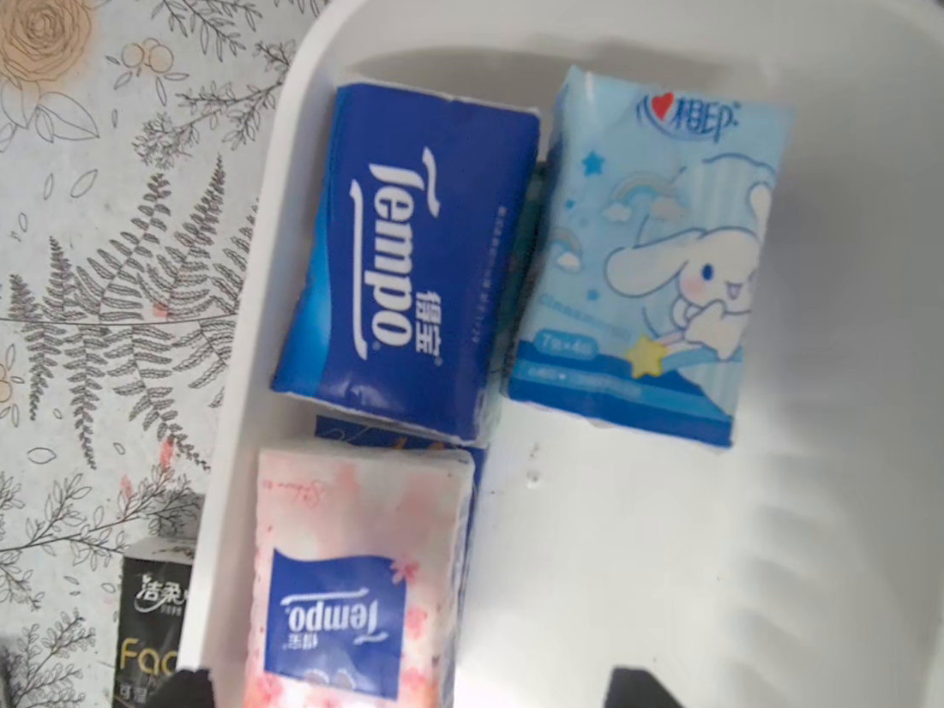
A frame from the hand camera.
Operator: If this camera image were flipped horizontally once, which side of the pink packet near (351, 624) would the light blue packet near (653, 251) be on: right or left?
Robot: left
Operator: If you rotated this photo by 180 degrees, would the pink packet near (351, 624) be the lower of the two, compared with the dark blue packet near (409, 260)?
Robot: no
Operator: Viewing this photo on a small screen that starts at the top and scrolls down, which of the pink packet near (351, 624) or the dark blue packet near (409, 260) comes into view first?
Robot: the dark blue packet
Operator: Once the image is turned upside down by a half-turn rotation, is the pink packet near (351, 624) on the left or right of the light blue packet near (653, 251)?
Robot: right
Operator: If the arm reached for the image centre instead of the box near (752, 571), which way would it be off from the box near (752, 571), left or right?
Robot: left
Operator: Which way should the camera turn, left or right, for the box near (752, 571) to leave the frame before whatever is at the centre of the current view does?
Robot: left
